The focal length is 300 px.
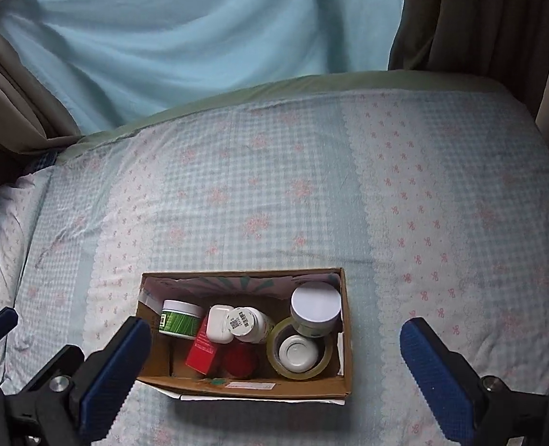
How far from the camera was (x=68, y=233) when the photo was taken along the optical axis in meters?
0.67

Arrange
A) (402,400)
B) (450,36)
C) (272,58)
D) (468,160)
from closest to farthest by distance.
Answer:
1. (402,400)
2. (468,160)
3. (450,36)
4. (272,58)

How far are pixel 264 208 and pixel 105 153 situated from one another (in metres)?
0.57

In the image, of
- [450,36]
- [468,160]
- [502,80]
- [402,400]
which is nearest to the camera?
[402,400]

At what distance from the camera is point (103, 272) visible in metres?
0.58

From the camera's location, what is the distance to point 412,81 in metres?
0.62

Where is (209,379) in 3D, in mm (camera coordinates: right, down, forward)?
(-99, 236, 393)

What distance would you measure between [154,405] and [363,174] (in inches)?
22.76

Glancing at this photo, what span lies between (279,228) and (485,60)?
76.3cm

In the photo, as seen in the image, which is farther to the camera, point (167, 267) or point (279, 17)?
point (279, 17)

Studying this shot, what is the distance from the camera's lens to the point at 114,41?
75.0 cm

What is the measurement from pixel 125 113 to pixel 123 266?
2.547ft

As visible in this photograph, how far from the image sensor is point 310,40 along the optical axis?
0.80 m

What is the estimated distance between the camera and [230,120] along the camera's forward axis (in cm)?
68.5

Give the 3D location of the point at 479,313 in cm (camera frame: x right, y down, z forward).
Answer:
(33.1, 14.0, 37.3)

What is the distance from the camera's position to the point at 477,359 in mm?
343

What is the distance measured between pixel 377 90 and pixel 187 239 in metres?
0.55

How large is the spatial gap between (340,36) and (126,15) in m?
0.68

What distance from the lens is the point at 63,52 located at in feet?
2.41

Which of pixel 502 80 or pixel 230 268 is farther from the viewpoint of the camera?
pixel 502 80

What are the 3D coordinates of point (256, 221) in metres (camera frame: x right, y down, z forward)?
(-0.034, -0.004, 0.545)

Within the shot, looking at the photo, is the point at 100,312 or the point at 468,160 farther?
the point at 100,312

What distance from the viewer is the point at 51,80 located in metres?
0.83
